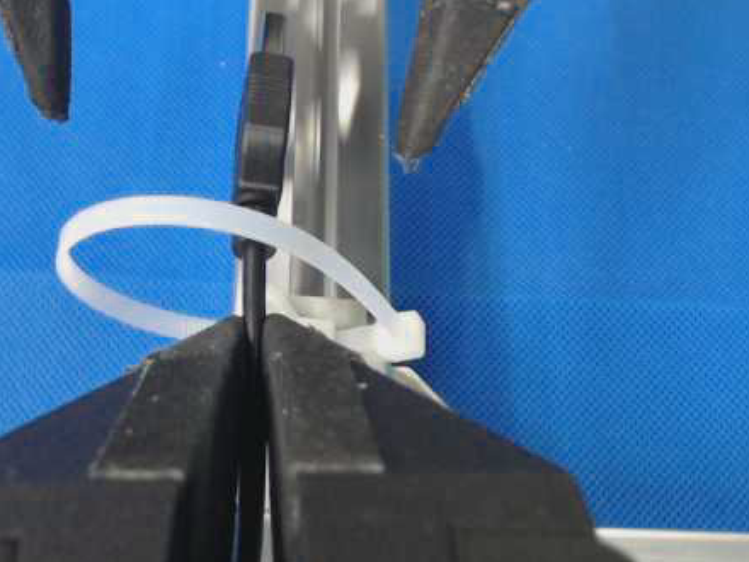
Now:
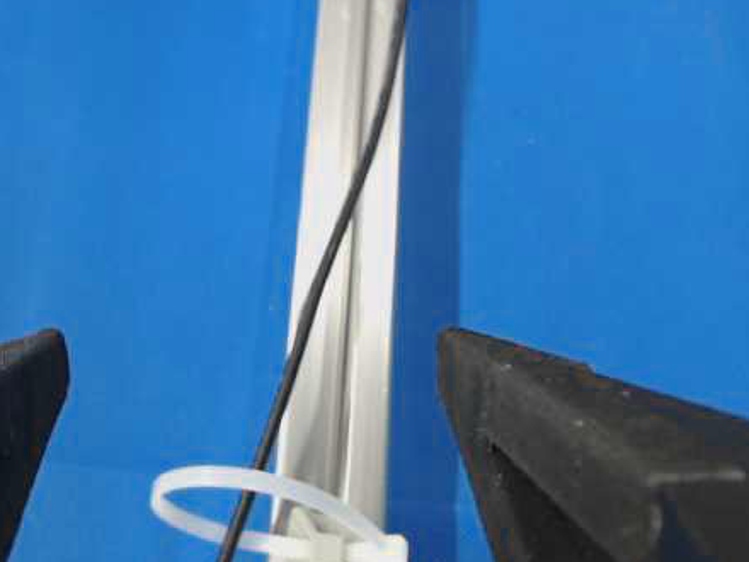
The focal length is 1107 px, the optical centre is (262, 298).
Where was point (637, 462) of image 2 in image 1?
on the gripper
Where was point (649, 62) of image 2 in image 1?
out of view
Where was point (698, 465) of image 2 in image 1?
on the gripper
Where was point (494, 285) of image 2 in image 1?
hidden
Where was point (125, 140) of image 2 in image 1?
out of view
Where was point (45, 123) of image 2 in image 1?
out of view
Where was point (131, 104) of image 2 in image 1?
out of view
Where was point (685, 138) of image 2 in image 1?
out of view
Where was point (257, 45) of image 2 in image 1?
out of view
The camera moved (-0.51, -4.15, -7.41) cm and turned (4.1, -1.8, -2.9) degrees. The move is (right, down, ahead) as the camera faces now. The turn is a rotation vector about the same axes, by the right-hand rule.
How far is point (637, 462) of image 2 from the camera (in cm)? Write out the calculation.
Same point in image 1: it moves with the camera, so can't triangulate
Estimated depth ≈ 9.0 cm
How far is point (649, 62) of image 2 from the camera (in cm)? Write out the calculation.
Same point in image 1: out of view, so can't triangulate
Estimated depth ≈ 39.3 cm
